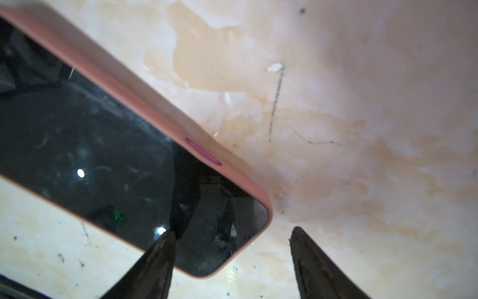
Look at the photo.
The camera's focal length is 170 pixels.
The separation between the fingertips and the pink-cased phone measures 131 mm.
